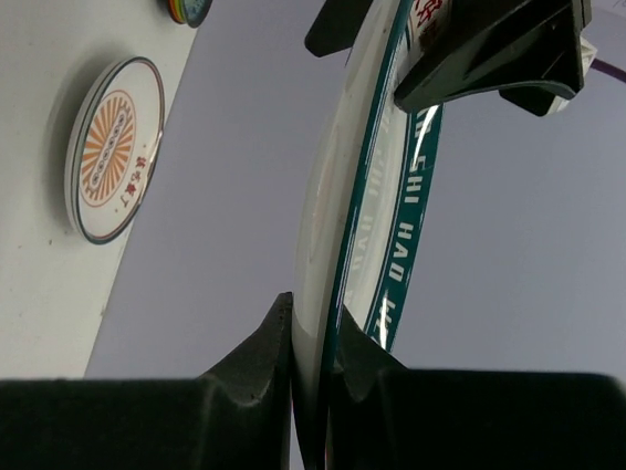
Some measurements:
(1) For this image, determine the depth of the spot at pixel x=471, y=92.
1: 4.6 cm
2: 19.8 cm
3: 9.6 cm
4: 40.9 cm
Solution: 2
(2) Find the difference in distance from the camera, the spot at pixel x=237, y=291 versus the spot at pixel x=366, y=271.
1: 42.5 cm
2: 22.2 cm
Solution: 1
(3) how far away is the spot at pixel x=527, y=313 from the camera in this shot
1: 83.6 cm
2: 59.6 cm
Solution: 2
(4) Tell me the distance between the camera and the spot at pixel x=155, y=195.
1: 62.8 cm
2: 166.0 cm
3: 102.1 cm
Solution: 1
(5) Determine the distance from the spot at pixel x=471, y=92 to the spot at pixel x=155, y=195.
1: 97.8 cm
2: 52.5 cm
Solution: 2
